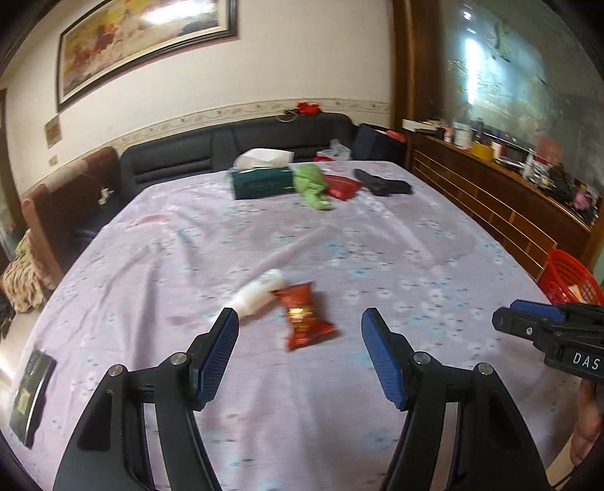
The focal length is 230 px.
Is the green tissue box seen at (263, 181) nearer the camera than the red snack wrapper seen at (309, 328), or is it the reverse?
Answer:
the red snack wrapper
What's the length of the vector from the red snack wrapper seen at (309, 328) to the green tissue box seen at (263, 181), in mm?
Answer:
about 367 mm
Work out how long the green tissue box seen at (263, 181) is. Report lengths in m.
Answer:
about 0.133 m
